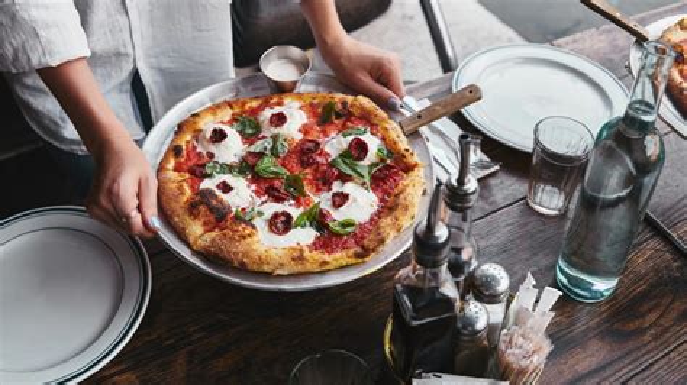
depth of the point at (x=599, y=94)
1.47 meters
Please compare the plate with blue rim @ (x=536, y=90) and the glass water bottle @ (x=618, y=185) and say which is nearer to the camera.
The glass water bottle
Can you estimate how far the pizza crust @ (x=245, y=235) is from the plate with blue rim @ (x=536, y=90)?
0.49 meters
